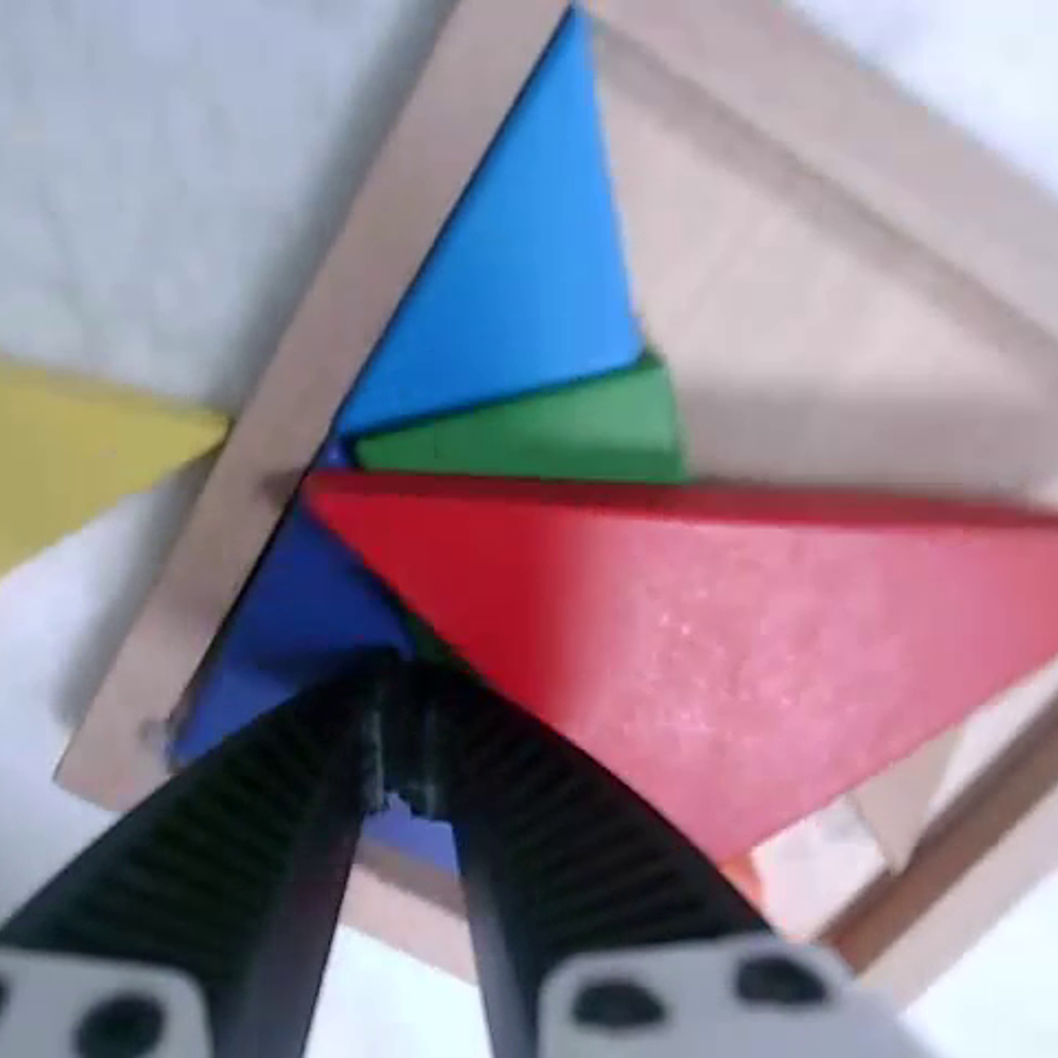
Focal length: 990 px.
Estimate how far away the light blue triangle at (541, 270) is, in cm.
10.4
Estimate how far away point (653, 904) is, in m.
0.08
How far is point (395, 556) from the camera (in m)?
0.10
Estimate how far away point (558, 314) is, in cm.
10.3
